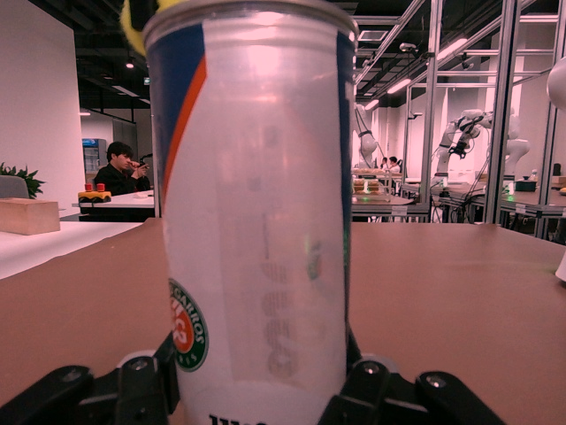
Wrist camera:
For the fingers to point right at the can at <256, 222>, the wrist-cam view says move up.
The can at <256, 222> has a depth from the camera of ten centimetres.
